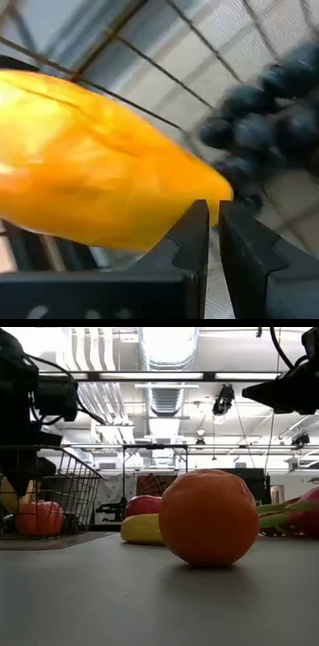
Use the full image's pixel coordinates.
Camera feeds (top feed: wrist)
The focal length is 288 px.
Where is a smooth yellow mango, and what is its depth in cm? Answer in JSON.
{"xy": [61, 159], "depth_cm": 8.9}
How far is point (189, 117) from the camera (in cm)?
20.7
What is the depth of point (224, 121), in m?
0.156
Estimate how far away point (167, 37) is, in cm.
22.0
